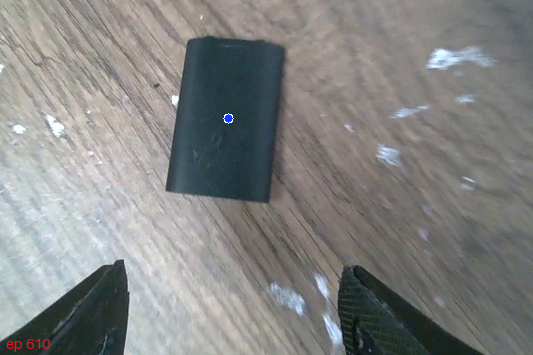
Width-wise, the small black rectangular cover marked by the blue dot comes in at 4.0 cm.
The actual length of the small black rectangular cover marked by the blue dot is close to 6.2 cm.
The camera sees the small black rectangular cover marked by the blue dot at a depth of 14.0 cm.
